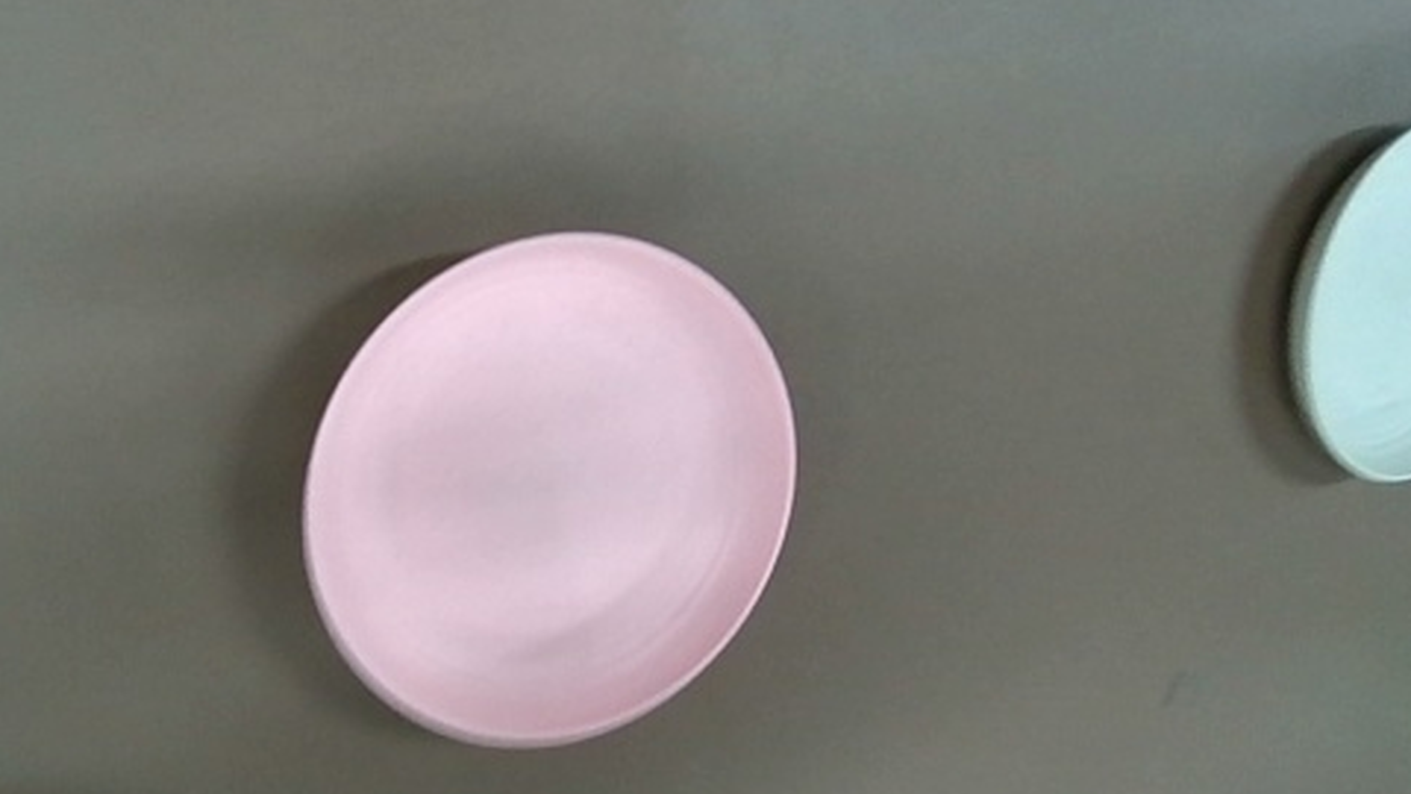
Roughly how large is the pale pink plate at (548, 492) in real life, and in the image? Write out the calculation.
Real span ≈ 19.9 cm
Edges: (362, 677), (736, 302)
Span in the image = √((736 − 362)² + (677 − 302)²) = 530 px
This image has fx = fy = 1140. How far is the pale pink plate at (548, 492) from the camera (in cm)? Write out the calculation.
Distance = focal length × real span / span in the image = 1140 × 19.9 / 530 = 42.8 cm
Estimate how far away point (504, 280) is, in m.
0.417
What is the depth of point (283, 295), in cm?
40.2
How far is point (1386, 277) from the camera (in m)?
0.613
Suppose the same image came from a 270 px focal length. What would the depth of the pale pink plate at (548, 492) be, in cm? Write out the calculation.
Distance = focal length × real span / span in the image = 270 × 19.9 / 530 = 10.1 cm
